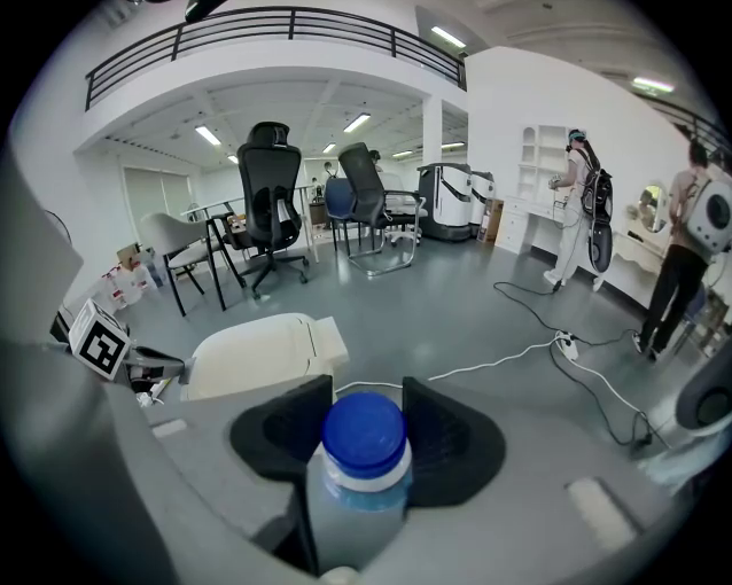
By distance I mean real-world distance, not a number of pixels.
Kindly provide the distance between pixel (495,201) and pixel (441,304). Pixel (495,201) and pixel (441,304) sit about 217.1 centimeters from each other.
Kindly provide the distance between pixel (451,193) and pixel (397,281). Pixel (451,193) and pixel (397,281) sit about 162.4 centimeters from each other.
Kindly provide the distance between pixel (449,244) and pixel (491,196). Pixel (449,244) and pixel (491,196) sit about 133.2 centimeters from each other.
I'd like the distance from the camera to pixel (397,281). From where the picture was taken, pixel (397,281) is about 135.3 centimeters away.
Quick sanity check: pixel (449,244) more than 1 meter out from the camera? yes
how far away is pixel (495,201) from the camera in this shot Seen from the camera, pixel (495,201) lies at a depth of 198.9 centimeters.
